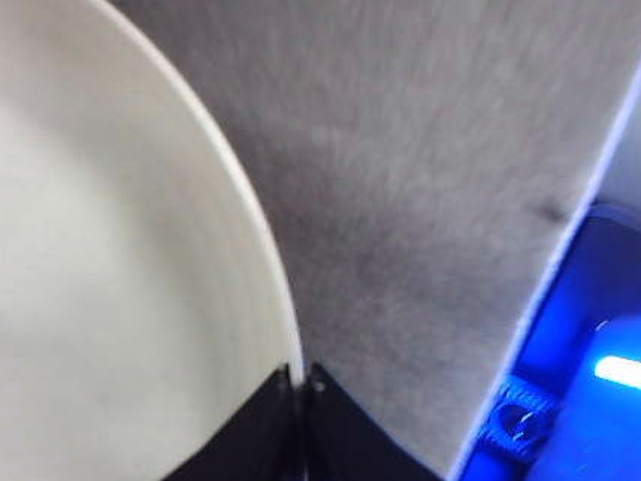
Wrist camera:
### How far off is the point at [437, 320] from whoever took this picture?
Roughly 19.5 cm.

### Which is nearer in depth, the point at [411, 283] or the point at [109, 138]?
The point at [109, 138].

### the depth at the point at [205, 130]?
Roughly 14.4 cm.

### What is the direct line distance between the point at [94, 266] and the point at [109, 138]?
Roughly 3.3 cm.

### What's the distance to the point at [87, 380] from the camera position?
Roughly 17.5 cm.

